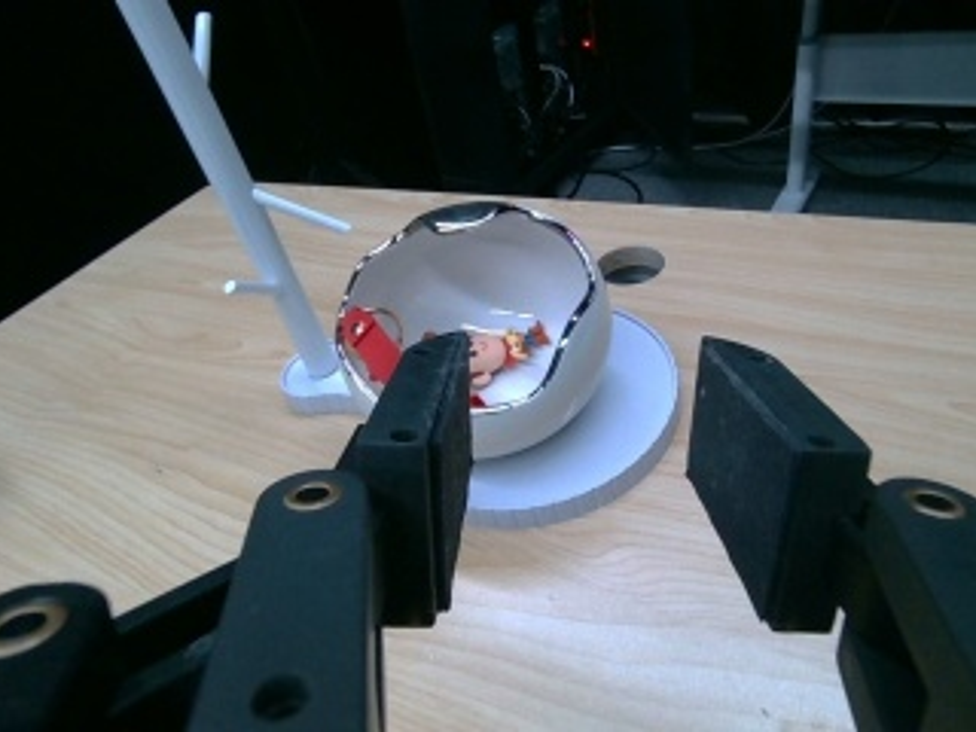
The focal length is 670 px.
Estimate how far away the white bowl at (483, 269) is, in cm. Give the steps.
Physical span ≈ 13.9 cm
Edge pixels: (358, 263), (599, 380)
Span in pixels = sqrt((599 - 358)^2 + (380 - 263)^2) = 268 px
Distance from the camera = focal length * physical span / span in pixels = 670 * 13.9 / 268 = 34.8 cm
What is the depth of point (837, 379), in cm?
35.8
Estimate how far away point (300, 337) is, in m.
0.407
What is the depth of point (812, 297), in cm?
41.4
